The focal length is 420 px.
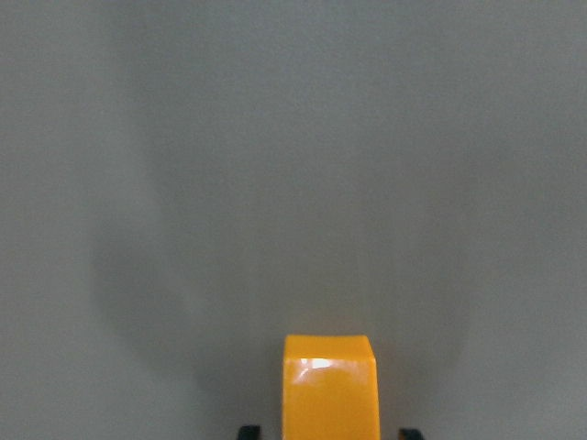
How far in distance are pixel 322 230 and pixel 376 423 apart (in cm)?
6.7

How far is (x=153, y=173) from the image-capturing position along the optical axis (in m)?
0.15

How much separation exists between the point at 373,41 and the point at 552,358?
0.445ft

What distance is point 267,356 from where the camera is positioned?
0.532 ft

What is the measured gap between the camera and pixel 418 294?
15.8 centimetres

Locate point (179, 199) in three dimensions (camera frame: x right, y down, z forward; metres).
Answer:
(-0.042, -0.007, 0.155)

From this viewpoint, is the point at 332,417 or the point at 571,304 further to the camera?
the point at 571,304

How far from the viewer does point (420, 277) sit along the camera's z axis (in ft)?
0.52

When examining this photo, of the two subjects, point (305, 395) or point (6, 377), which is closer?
point (305, 395)

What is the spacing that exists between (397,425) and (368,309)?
0.160ft

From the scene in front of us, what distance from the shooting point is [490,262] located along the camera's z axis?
0.513ft

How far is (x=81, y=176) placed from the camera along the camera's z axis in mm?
154

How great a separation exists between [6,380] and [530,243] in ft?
0.68

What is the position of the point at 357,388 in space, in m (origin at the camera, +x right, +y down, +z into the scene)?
(0.021, 0.056, 0.140)

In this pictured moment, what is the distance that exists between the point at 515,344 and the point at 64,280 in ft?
0.56

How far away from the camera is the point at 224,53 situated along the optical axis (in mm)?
148

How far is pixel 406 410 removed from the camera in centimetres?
16.5

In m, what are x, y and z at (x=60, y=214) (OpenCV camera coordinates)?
(-0.086, -0.002, 0.156)

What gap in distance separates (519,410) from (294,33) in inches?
6.48

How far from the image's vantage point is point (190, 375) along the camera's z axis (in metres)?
0.16

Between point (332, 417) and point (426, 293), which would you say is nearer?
point (332, 417)
